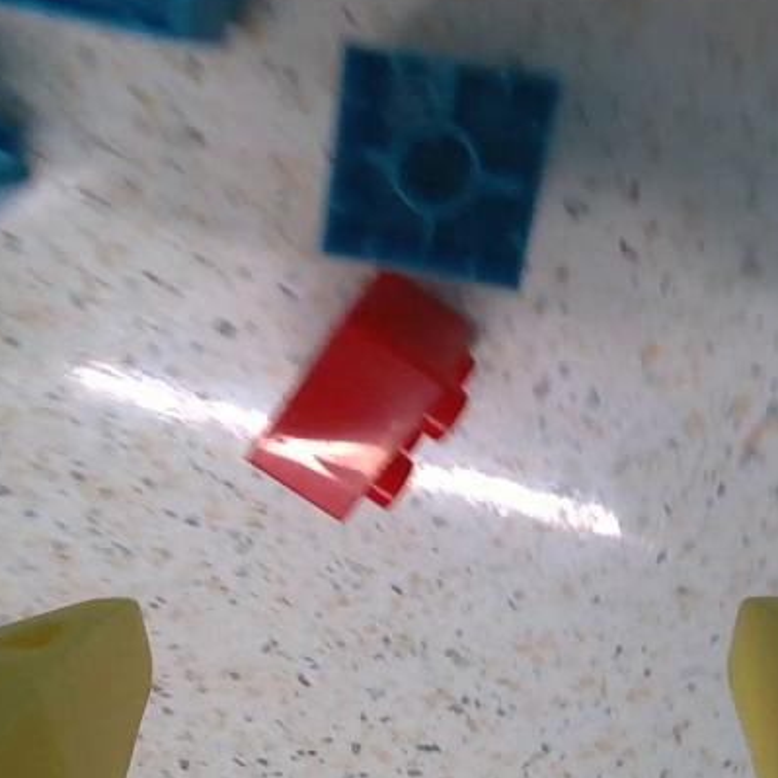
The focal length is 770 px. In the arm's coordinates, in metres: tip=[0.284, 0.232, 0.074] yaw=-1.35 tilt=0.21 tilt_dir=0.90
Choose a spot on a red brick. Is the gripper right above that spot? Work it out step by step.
Red brick: at (367, 392)
Where the gripper would land: (476, 437)
Gap right in the picture: about -0.014 m
Gap up in the picture: about 0.021 m
Picture right, in the arm's axes = (cos(yaw), sin(yaw)) = (cos(-1.35), sin(-1.35)) = (0.219, -0.976)
Picture up, in the arm's axes = (-sin(yaw), cos(yaw)) = (0.976, 0.219)
Move = gap right * picture right + gap up * picture up = -0.014 * (0.219, -0.976) + 0.021 * (0.976, 0.219) = (0.017, 0.018) m
New position = tip + move = (0.284, 0.232) + (0.017, 0.018) = (0.301, 0.250) m
Length of the move = sqrt(0.017^2 + 0.018^2) = 0.025 m
Lined up (within 0.02 m)? 0.025 >= 0.02, so no
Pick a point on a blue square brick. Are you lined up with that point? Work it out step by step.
Blue square brick: at (441, 164)
Where the gripper would land: (476, 437)
Gap right in the picture: about -0.003 m
Gap up in the picture: about 0.054 m
Picture right, in the arm's axes = (cos(yaw), sin(yaw)) = (cos(-1.35), sin(-1.35)) = (0.219, -0.976)
Picture up, in the arm's axes = (-sin(yaw), cos(yaw)) = (0.976, 0.219)
Move = gap right * picture right + gap up * picture up = -0.003 * (0.219, -0.976) + 0.054 * (0.976, 0.219) = (0.052, 0.015) m
New position = tip + move = (0.284, 0.232) + (0.052, 0.015) = (0.336, 0.247) m
Length of the move = sqrt(0.052^2 + 0.015^2) = 0.054 m
Lined up (within 0.02 m)? 0.054 >= 0.02, so no
